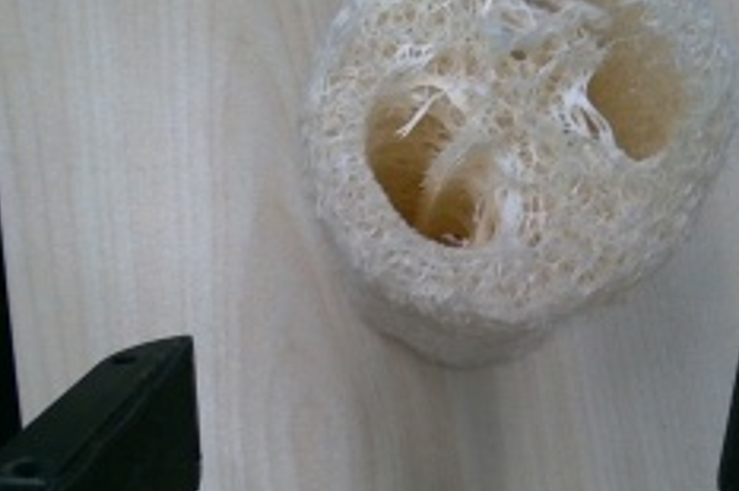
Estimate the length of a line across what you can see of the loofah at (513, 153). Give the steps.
Actual span ≈ 5.8 cm
Opposite edges: (309, 153), (724, 153)
Apparent span = 724 - 309 = 415 px
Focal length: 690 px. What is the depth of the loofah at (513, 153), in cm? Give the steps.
Depth = focal length * actual span / apparent span = 690 * 5.8 / 415 = 9.6 cm
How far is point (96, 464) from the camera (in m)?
0.069
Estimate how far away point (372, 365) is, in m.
0.172
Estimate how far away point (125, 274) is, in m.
0.177
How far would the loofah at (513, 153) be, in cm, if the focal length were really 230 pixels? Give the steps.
Depth = focal length * actual span / apparent span = 230 * 5.8 / 415 = 3.2 cm
